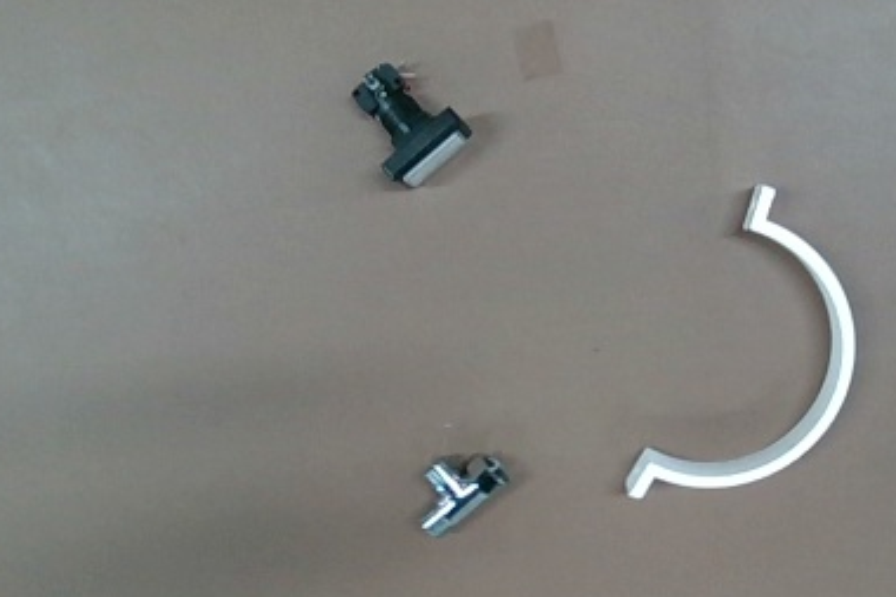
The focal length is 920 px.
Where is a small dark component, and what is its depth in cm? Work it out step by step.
Pixel: (427, 142)
Opposite edges: (361, 84), (441, 164)
Apparent size = √((441 − 361)² + (164 − 84)²) = 113 px
Actual size ≈ 6.4 cm
Depth = focal length × actual size ÷ apparent size = 920 × 6.4 ÷ 113 = 52.1 cm
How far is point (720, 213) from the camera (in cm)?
53.0
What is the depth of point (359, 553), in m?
0.572
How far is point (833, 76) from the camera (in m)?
0.516
